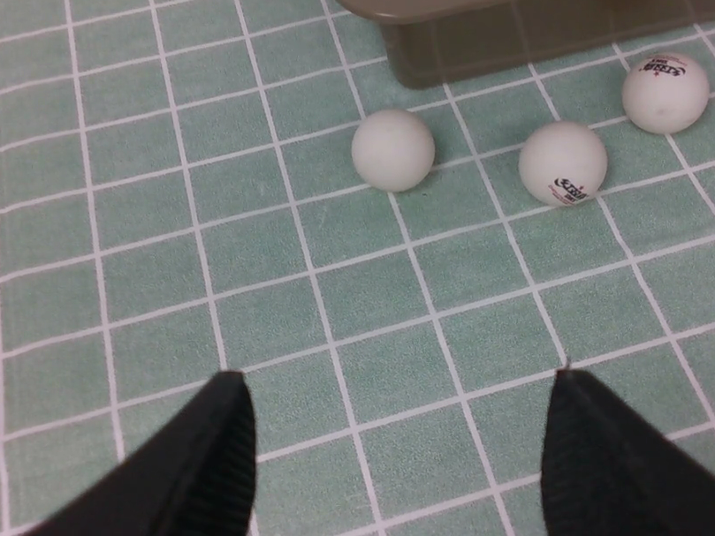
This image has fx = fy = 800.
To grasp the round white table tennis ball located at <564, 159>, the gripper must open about 0.040 metres.
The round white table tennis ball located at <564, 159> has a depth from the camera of 0.359 metres.
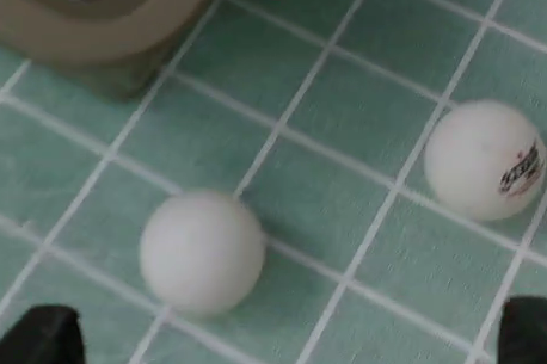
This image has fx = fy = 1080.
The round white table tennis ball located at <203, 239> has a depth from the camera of 0.332 metres.
